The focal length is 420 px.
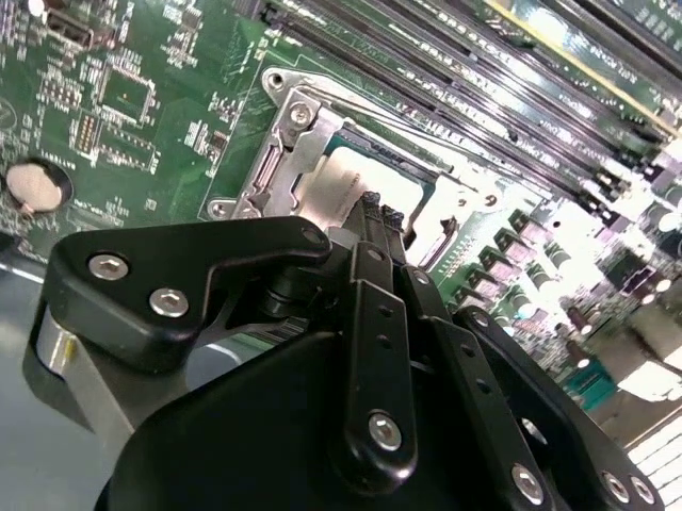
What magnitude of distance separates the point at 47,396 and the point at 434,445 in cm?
7.3

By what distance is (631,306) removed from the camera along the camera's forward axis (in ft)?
0.645

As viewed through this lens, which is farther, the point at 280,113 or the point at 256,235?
the point at 280,113

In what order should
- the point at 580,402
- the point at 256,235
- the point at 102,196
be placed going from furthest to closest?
the point at 580,402 > the point at 102,196 > the point at 256,235

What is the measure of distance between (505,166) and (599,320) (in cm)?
9.9

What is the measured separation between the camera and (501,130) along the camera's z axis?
0.153m

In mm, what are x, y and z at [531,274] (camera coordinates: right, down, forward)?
(86, 9, 188)

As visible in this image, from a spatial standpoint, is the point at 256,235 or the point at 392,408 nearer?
the point at 392,408

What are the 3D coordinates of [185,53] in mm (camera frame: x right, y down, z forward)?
(-52, -68, 142)

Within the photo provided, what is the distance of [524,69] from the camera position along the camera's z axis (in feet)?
0.468

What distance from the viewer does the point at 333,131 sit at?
0.149 meters

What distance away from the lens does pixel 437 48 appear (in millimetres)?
139

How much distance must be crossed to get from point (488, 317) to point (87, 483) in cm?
27.4

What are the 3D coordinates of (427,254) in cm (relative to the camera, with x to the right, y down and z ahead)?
(3.6, 0.1, 17.4)

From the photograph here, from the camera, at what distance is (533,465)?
0.226 ft

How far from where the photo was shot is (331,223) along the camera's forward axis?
6.53 inches

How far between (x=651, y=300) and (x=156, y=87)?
0.218 metres

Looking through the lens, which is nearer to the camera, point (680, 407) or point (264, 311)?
point (264, 311)

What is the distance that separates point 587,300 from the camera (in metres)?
0.195

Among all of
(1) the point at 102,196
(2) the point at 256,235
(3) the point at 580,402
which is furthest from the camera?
(3) the point at 580,402

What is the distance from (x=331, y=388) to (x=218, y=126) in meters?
0.115

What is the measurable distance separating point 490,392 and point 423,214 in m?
0.092

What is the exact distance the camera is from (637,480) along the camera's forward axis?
81mm
